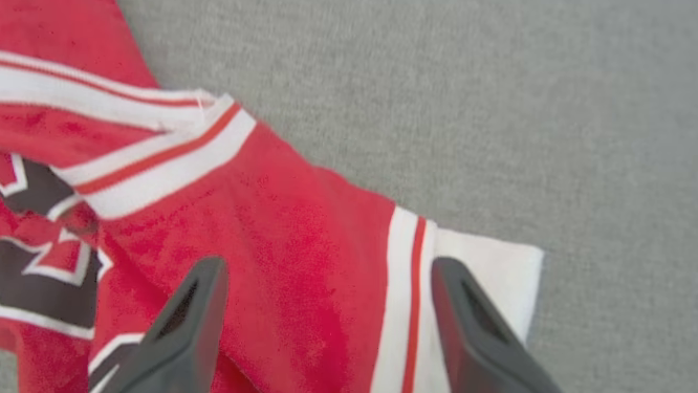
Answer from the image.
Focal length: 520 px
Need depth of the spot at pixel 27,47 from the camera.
16.5 cm or so.
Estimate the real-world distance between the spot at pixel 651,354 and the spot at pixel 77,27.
Around 25.3 cm, point to point.
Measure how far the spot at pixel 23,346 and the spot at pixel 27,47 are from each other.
Approximately 9.7 cm.
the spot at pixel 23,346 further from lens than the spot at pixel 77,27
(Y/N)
N
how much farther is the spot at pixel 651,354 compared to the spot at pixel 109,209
About 6.5 cm further away.
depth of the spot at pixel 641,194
I'd estimate 23.8 cm.
